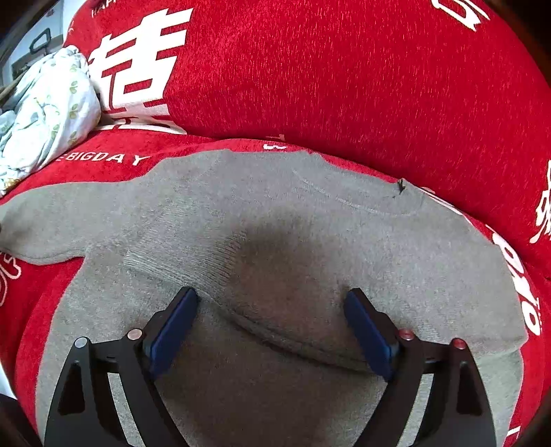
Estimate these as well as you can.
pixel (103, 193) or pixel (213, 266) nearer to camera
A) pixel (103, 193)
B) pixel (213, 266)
B
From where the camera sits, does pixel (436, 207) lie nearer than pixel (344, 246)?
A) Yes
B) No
B
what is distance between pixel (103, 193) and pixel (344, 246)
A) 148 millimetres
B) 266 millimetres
B
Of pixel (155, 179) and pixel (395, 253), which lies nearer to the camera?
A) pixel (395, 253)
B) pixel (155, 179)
A
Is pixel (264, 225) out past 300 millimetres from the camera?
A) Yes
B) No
B
